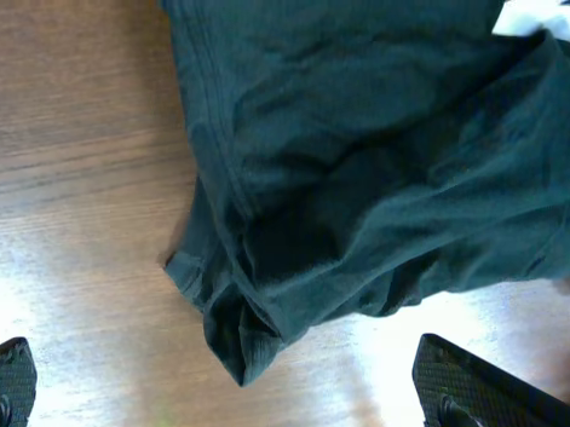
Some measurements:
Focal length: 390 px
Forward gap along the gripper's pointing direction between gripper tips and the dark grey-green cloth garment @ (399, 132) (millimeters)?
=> Approximately 124 mm
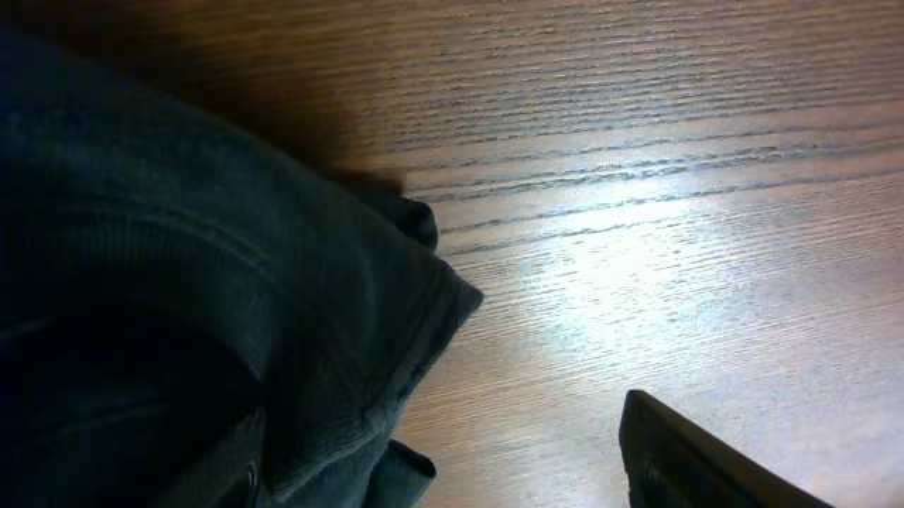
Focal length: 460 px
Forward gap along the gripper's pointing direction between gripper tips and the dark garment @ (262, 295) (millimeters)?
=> Approximately 6 mm
